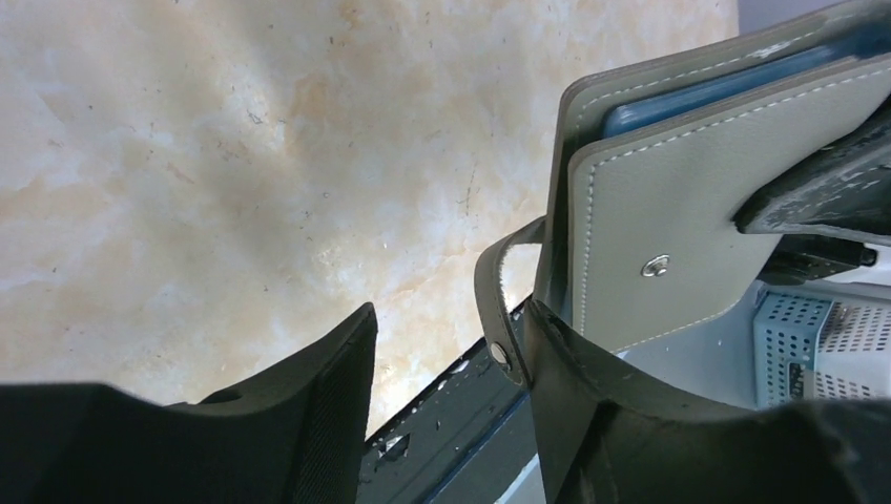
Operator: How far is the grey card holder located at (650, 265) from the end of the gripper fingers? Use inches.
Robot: 2.4
